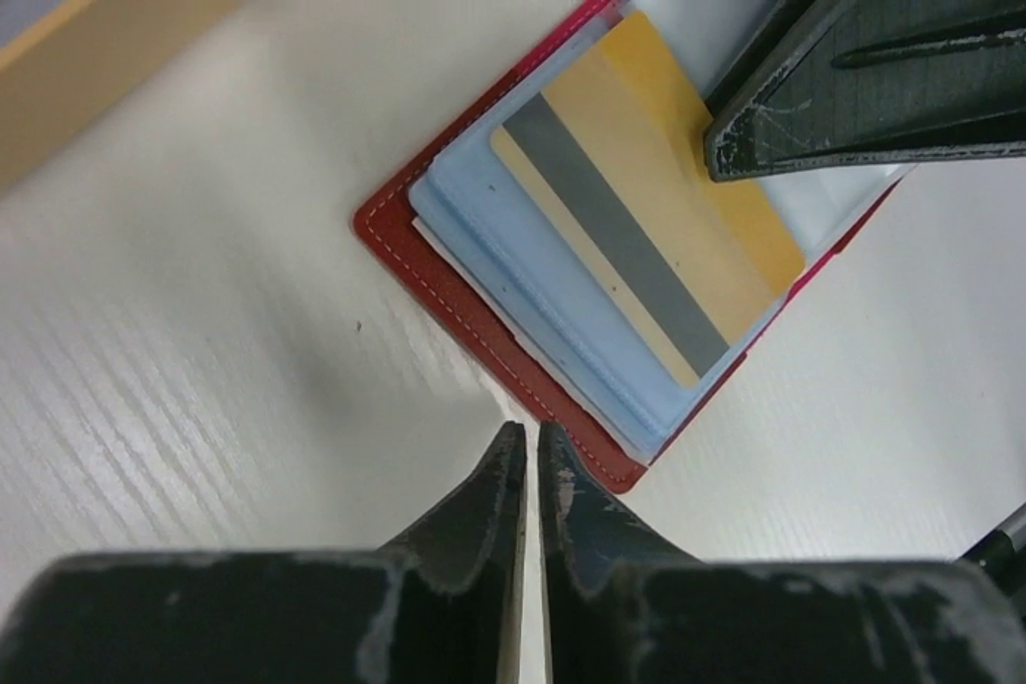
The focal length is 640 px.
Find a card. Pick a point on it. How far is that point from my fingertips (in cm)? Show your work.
Where the fingertips would meet: pixel (531, 437), depth ≈ 14.9 cm
Card: pixel (680, 240), depth ≈ 16.8 cm
Forward = object depth - fingertip depth = 16.8 - 14.9 = 1.9 cm
Right of the fingertips ≈ 3.9 cm
Down from the fingertips ≈ -4.9 cm
Total distance = √(forward² + right² + down²) = √(1.9² + 3.9² + (-4.9)²) = 6.5 cm
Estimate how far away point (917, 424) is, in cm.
22.2
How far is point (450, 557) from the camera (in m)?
0.075
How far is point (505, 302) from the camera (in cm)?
15.8
